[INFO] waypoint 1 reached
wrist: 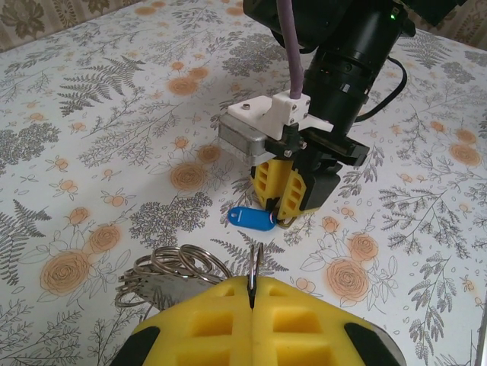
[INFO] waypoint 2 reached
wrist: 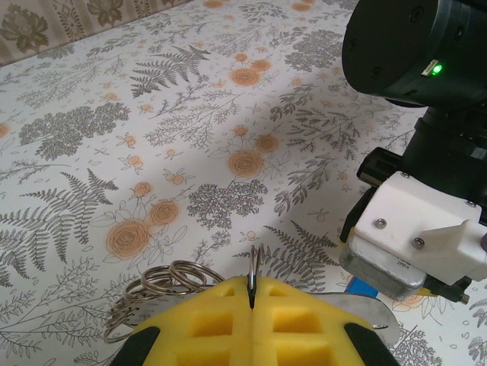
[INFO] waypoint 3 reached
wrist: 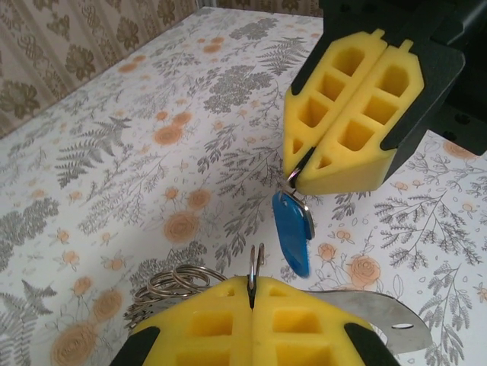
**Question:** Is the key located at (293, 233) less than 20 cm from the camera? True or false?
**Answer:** True.

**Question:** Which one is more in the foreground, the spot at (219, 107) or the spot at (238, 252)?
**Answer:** The spot at (238, 252).

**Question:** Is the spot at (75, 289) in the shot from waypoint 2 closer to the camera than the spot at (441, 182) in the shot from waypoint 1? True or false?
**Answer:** True.

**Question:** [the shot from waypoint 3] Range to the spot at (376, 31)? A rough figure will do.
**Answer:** 11 cm.

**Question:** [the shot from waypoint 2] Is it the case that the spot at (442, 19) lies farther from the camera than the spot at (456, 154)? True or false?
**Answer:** False.

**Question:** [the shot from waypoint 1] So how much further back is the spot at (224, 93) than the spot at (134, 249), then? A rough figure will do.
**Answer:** 16 cm.

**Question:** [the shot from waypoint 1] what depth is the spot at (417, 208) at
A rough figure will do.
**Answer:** 33 cm.

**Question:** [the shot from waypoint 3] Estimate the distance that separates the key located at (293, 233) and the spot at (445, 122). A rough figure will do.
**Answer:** 9 cm.

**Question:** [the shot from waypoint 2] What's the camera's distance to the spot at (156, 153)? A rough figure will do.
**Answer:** 35 cm.

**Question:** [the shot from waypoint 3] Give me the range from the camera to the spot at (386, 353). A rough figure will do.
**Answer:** 5 cm.

